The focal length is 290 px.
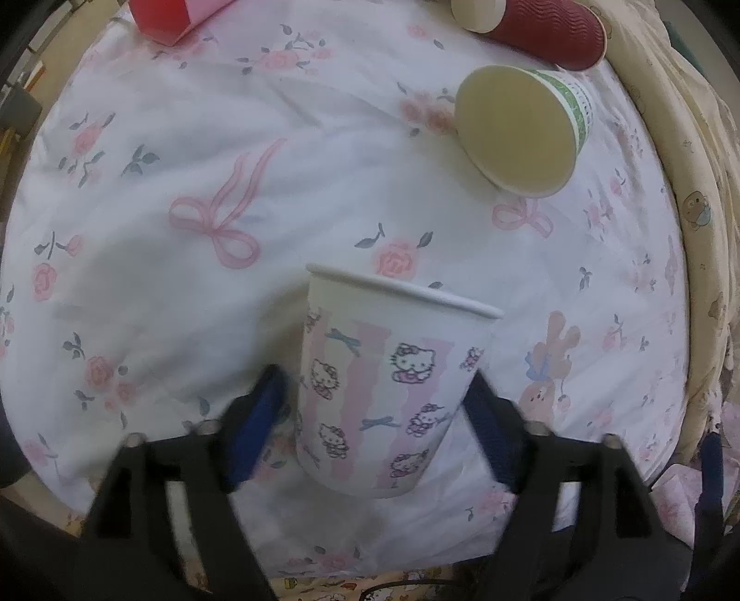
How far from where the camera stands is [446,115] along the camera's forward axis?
0.441 feet

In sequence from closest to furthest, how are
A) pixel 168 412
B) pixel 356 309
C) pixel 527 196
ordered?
pixel 356 309
pixel 168 412
pixel 527 196

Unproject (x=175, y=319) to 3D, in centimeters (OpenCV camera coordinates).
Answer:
(-8.4, 1.0, 10.1)

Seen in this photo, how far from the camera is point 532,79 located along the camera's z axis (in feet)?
0.26

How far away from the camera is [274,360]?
4.51 inches

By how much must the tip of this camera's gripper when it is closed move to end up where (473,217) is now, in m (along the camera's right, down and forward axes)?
(0.054, -0.077, 0.010)

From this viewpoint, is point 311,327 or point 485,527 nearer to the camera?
point 311,327

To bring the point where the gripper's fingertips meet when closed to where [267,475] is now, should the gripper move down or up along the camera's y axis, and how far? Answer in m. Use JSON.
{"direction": "down", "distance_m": 0.052}

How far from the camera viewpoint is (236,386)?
0.358 feet

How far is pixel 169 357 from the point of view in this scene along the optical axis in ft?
0.33

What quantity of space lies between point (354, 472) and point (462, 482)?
9.2 cm

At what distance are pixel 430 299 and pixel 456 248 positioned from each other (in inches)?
3.18

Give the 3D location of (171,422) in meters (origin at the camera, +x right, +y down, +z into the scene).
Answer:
(-0.093, 0.058, 0.098)

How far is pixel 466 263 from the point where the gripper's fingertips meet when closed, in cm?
7.1

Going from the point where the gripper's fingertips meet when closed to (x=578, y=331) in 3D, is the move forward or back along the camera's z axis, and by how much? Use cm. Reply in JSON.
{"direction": "forward", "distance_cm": 2.9}

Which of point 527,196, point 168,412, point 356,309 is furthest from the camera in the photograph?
point 527,196

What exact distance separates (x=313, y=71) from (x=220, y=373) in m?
0.16

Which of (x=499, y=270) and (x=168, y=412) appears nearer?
(x=168, y=412)

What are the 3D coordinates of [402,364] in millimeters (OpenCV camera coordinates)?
(8, 17, 71)

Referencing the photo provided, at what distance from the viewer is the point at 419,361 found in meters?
0.07

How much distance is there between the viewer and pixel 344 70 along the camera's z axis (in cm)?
11.9

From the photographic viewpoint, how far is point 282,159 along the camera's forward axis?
0.11 m

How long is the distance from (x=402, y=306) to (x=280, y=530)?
13.6cm

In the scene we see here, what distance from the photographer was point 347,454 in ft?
0.26

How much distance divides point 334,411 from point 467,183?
129mm

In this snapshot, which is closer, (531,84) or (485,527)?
(531,84)

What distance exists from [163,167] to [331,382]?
0.12 m
